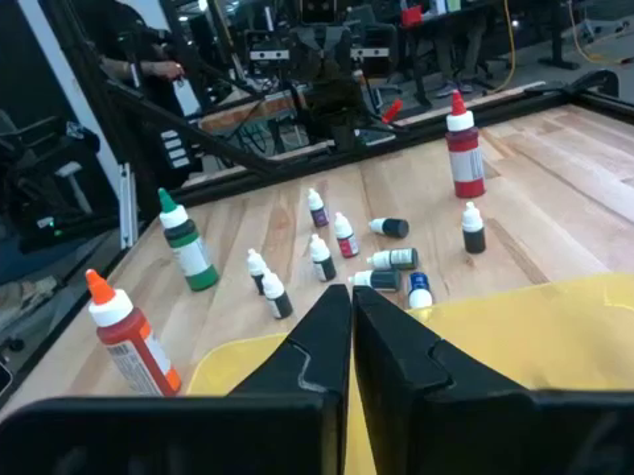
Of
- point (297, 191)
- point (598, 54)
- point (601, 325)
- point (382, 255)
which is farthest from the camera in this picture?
point (598, 54)

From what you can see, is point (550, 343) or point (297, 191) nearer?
point (550, 343)

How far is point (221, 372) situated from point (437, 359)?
0.208 m

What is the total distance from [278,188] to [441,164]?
0.271 meters

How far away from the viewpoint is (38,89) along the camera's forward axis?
2.900 meters

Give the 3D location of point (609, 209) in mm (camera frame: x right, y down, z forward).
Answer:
(272, -26, 398)

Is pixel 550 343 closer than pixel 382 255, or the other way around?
pixel 550 343

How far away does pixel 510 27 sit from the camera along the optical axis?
13.760 ft

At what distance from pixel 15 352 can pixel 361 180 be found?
7.582 ft

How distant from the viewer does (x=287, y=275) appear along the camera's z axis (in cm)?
46.2

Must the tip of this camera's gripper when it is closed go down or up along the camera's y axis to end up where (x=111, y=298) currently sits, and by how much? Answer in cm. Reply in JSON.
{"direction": "down", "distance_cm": 2.6}

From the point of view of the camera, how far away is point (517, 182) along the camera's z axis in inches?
19.53

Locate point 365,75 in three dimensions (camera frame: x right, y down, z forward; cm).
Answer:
(6.1, -20.5, 54.3)

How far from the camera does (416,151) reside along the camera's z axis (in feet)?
2.275

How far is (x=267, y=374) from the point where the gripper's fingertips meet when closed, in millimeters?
49

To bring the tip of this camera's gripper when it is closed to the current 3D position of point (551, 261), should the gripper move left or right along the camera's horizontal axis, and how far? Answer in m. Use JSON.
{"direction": "right", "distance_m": 0.184}

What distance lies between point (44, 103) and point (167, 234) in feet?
10.343

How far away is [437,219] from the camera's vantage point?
1.555ft

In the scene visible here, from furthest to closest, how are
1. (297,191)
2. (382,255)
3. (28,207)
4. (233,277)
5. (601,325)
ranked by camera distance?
(28,207) → (297,191) → (233,277) → (382,255) → (601,325)

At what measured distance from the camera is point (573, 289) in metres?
0.227

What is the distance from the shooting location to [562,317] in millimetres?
234

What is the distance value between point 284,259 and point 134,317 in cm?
20.7

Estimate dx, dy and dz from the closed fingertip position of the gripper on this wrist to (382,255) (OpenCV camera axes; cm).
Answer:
(5.2, -0.1, 30.2)

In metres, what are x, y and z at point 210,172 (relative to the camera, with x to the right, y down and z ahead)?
(-0.215, -0.133, 0.871)

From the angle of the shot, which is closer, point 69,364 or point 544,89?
point 69,364

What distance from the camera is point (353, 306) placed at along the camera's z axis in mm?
95

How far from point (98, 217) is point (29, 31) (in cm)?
278.7
